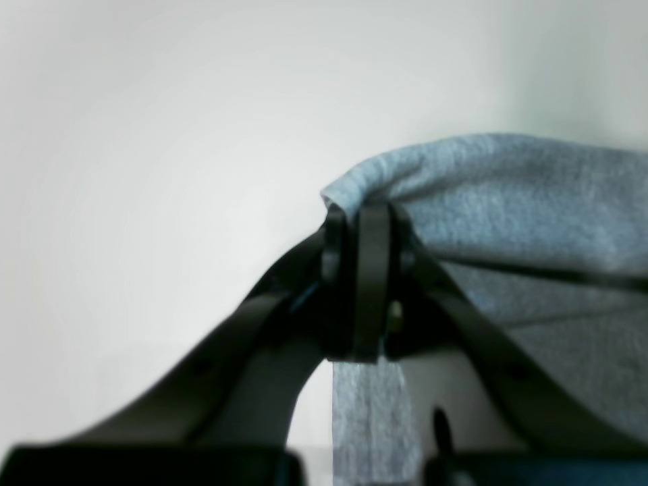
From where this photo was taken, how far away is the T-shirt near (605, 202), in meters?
0.161
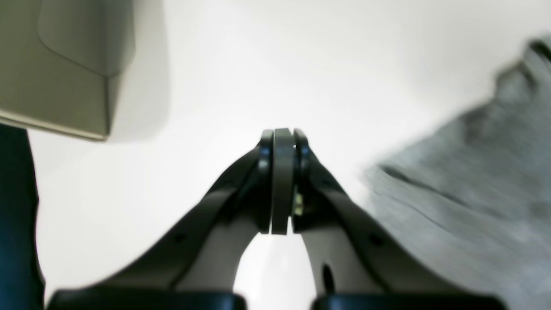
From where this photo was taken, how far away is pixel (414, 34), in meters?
0.223
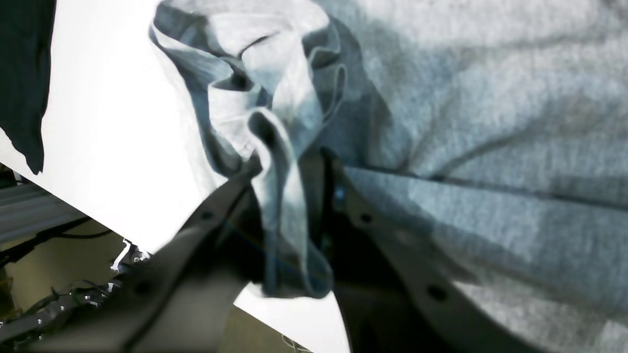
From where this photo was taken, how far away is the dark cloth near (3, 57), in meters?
0.322
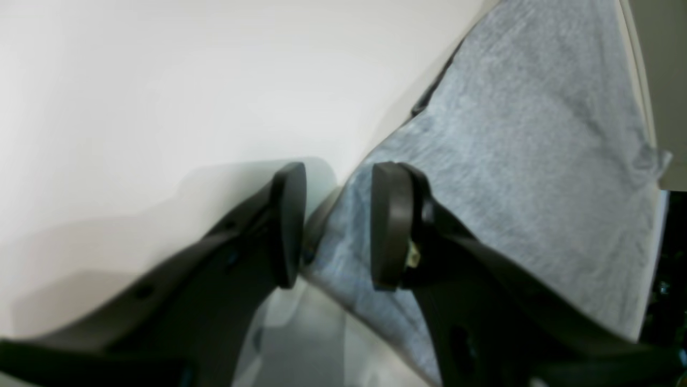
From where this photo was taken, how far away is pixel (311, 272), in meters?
0.141
